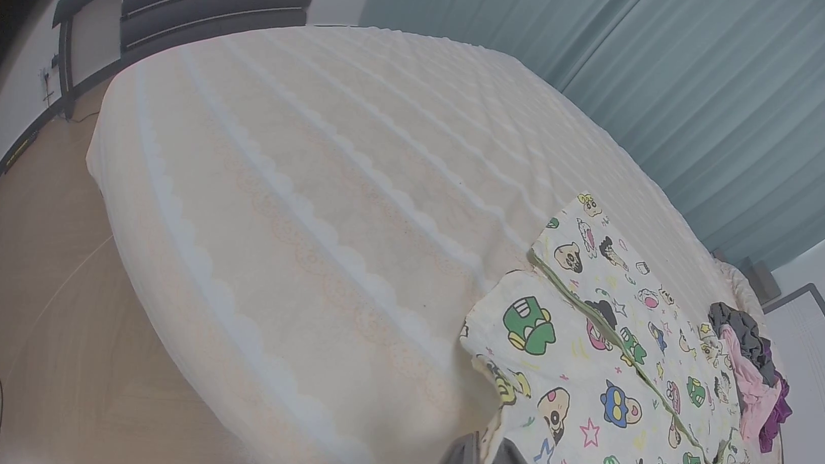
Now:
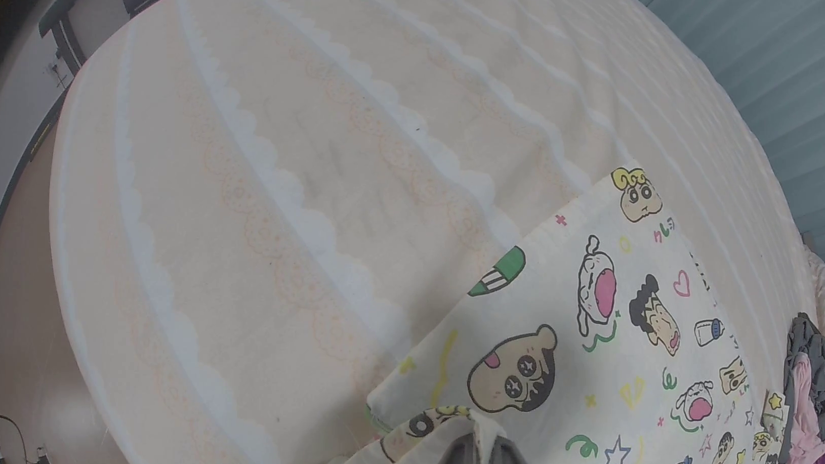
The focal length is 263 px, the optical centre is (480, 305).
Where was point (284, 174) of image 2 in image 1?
[400, 192]
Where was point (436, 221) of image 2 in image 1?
[481, 225]
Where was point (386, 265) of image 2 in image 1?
[465, 241]
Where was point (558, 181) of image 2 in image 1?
[530, 213]
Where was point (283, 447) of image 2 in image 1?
[426, 323]
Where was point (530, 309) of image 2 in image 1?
[533, 267]
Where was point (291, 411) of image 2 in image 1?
[430, 302]
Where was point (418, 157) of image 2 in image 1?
[464, 196]
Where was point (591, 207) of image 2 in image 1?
[549, 225]
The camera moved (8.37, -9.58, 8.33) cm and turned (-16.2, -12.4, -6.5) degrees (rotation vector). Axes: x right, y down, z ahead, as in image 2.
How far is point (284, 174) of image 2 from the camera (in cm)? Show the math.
Same point in image 1: (400, 192)
Lens distortion: too large to triangulate
Depth ≈ 10.1 cm
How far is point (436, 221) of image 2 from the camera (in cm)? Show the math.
Same point in image 1: (481, 225)
Lens distortion: small
With the camera's turn undone = (481, 225) rotated by (16.2, 12.4, 6.5) degrees = (559, 133)
Parallax in x = 559 - 436 = 123 px
Pixels from centre = 559 - 480 = 79 px
Depth = (focal length * move right - pixels from centre * move ahead) / parallax = (263 * 8.37 - 79 * 8.33) / 123 = (2201.31 - 658.07) / 123 = 1543.24 / 123 = 12.5 cm
